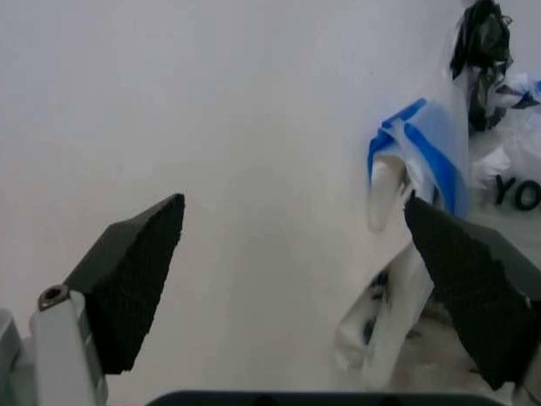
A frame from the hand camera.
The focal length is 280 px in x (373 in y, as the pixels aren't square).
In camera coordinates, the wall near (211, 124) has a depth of 0.438 m.
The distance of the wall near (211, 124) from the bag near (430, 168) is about 0.302 m.
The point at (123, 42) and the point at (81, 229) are 0.246 m apart.
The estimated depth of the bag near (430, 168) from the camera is 0.330 m.
